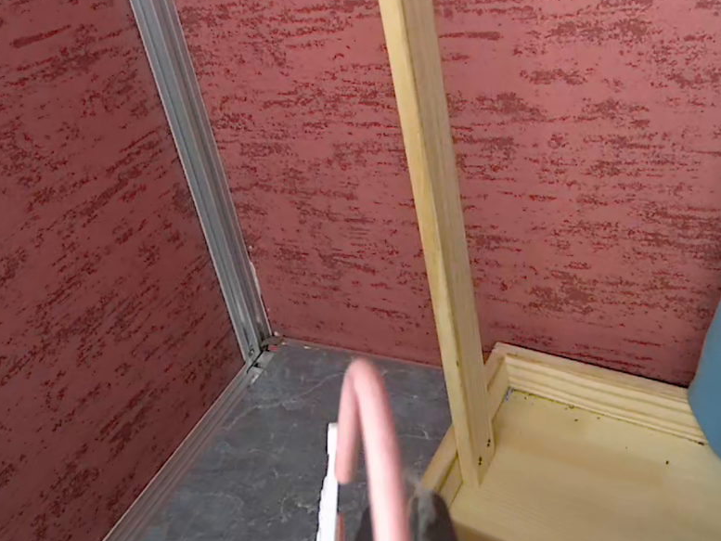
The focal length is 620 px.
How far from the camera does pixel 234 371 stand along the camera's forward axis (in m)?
0.924

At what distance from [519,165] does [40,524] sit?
22.81 inches

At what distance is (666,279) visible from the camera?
0.597m

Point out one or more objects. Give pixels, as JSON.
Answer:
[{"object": "pink hanger", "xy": [372, 444]}]

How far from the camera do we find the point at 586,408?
2.209 feet

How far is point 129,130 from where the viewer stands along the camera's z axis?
70.3cm

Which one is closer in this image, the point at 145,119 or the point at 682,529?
the point at 682,529

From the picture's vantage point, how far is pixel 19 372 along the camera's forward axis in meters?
0.636

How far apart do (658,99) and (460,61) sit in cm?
17.9

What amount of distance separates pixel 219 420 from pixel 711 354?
56.2cm

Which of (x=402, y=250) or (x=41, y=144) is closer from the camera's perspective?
(x=41, y=144)

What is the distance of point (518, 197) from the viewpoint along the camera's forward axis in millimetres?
621

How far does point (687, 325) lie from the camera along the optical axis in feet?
2.016

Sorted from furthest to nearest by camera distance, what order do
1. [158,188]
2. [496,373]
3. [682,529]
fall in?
[158,188] > [496,373] > [682,529]

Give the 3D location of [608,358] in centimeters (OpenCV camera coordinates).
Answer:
(27.3, 8.6, 68.4)

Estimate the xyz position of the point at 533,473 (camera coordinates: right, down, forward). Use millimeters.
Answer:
(172, 180, 633)

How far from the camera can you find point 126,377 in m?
0.755

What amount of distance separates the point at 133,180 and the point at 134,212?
34 millimetres
